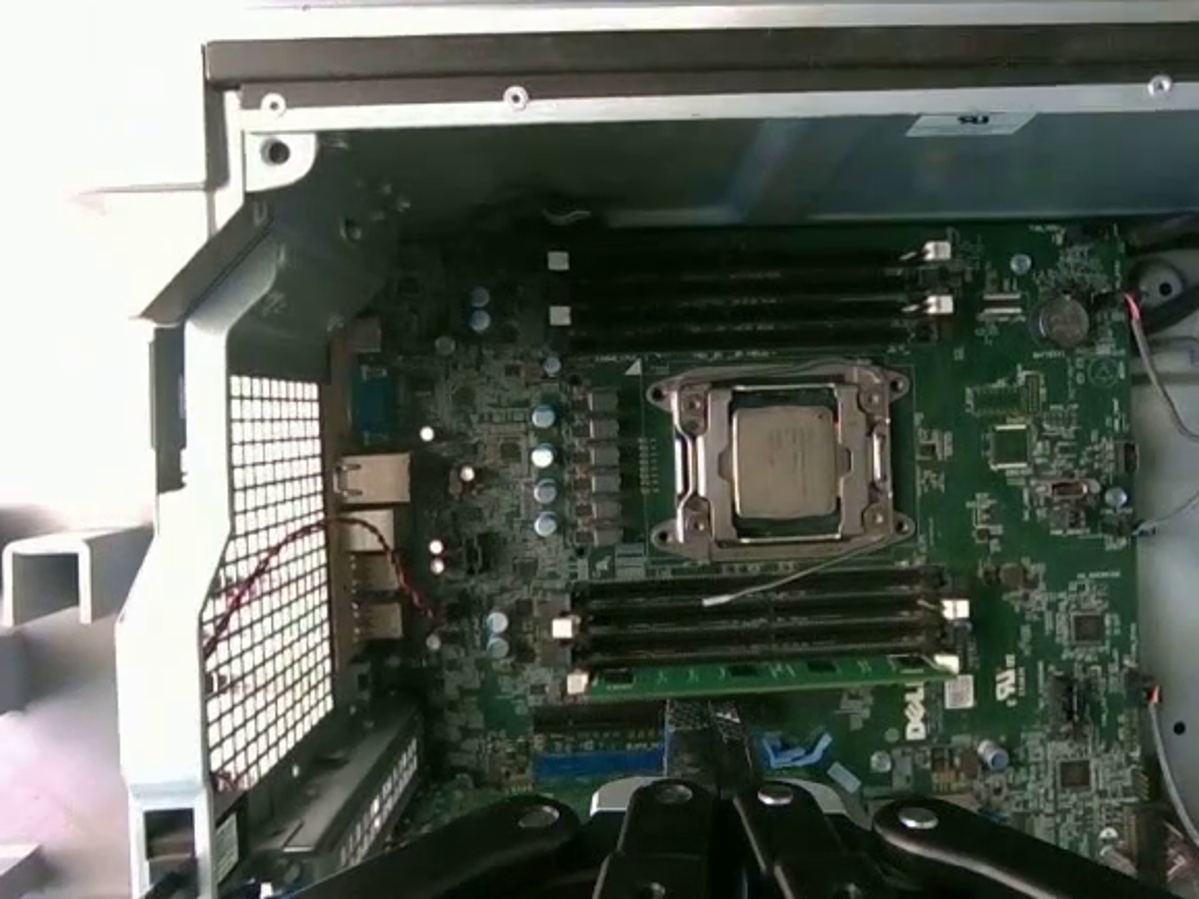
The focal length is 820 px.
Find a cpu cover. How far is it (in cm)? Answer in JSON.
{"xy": [876, 460], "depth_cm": 31.8}
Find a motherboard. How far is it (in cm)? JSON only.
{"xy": [945, 506], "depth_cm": 32.5}
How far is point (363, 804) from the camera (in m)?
0.244
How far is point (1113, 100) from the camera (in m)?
0.174
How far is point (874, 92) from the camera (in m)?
0.172
